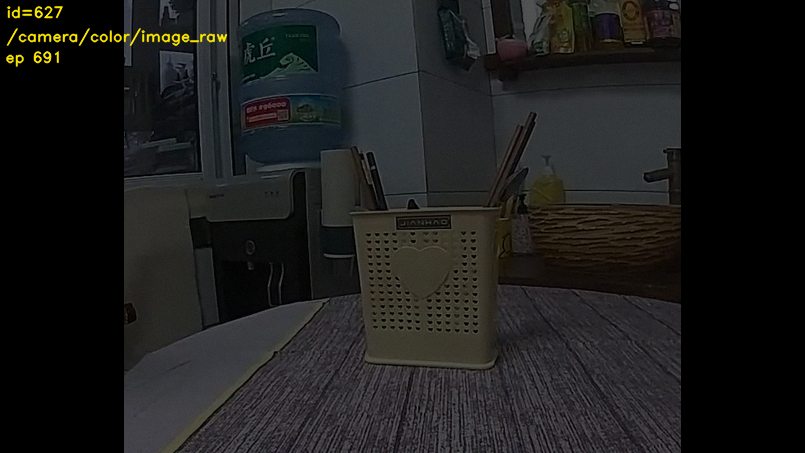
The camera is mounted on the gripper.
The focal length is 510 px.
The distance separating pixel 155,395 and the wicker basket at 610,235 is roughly 84.4 cm.
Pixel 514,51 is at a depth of 137.2 cm.
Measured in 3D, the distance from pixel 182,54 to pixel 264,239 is 62.8 cm.
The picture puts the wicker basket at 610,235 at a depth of 94.9 cm.
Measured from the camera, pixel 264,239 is 112.3 cm away.
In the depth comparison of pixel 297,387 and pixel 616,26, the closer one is pixel 297,387.
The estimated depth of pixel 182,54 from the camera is 128.6 cm.
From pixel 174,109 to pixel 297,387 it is 109.0 cm.
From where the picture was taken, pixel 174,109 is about 127.2 cm away.
